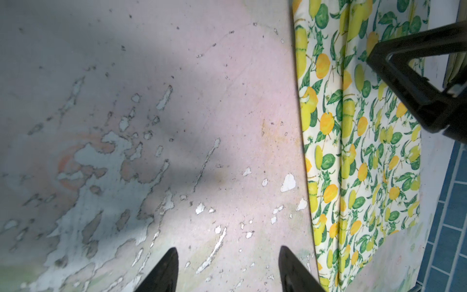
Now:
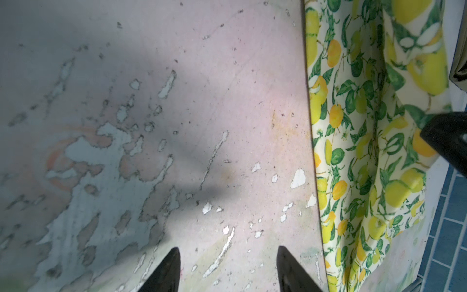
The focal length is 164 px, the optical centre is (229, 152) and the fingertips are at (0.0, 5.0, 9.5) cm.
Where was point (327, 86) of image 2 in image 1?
[317, 96]
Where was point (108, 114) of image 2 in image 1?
[112, 124]
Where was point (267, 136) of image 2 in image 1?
[257, 143]
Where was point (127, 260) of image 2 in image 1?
[126, 254]
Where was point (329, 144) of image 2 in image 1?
[319, 150]
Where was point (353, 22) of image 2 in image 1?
[341, 37]
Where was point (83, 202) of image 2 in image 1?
[88, 201]
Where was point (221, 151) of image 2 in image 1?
[214, 157]
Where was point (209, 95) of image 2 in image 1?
[202, 107]
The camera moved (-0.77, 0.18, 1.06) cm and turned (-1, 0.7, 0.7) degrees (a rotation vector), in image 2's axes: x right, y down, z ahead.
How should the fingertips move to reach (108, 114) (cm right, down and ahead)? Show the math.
In image 1: (112, 124)
Lens distortion: small
Corrected for the turn = (112, 124) rotated by (1, -0.7, -0.7) degrees = (108, 122)
Shift in y = 122 − 114 = 8 px, too small to triangulate
Depth ≈ 8.0 cm
Right of the camera = (x − centre x) × depth / focal length = (108 − 229) × 8.0 / 164 = -5.9 cm
Down from the camera = (y − centre y) × depth / focal length = (114 − 152) × 8.0 / 164 = -1.9 cm
Offset = (right, down, depth) − fingertips = (-5.9, -1.9, 8.0) − (0.0, 5.0, 9.5) = (-5.9, -6.9, -1.5) cm
Between the fingers? no
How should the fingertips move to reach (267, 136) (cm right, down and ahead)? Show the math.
In image 1: (257, 143)
Lens distortion: small
Corrected for the turn = (257, 143) rotated by (1, -0.7, -0.7) degrees = (255, 140)
Shift in x = 255 − 267 = -12 px
Pixels from centre = 255 − 229 = 26 px
Depth = (focal length × move right − pixels from centre × move ahead) / shift = (164 × (-0.77) − 26 × 1.06) / (-12) = (-126.28 − 27.56) / (-12) = -153.84 / (-12) = 12.8 cm
Right of the camera = (x − centre x) × depth / focal length = (267 − 229) × 12.8 / 164 = 3.0 cm
Down from the camera = (y − centre y) × depth / focal length = (136 − 152) × 12.8 / 164 = -1.2 cm
Offset = (right, down, depth) − fingertips = (3.0, -1.2, 12.8) − (0.0, 5.0, 9.5) = (3.0, -6.2, 3.3) cm
Between the fingers? no
